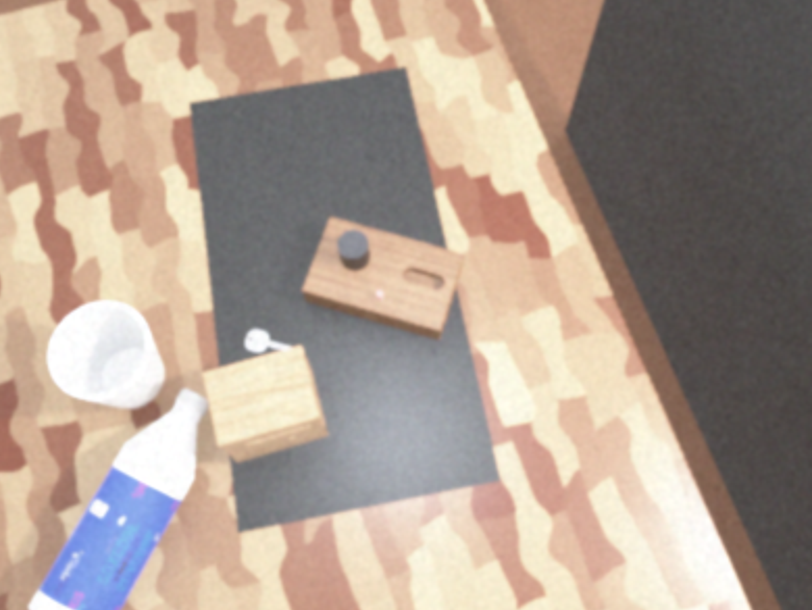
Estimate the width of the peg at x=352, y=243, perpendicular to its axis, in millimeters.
31

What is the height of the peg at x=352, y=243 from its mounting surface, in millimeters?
33

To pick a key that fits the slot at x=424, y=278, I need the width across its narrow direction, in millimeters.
17

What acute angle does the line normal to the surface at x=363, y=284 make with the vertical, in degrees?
0

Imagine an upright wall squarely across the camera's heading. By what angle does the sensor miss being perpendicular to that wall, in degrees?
20

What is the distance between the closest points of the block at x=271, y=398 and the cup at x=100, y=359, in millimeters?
50

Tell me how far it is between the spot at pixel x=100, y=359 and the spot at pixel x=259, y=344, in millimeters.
154

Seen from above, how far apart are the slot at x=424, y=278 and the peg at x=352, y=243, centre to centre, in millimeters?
73

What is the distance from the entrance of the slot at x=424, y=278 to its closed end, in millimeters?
12

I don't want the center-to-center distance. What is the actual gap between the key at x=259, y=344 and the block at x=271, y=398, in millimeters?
21

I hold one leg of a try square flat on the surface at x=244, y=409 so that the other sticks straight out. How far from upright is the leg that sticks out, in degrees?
0

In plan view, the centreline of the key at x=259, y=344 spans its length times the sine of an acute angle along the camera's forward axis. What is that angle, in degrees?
16

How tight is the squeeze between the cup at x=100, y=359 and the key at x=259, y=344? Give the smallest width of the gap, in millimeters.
83

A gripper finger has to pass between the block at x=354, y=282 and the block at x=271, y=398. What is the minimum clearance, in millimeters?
67

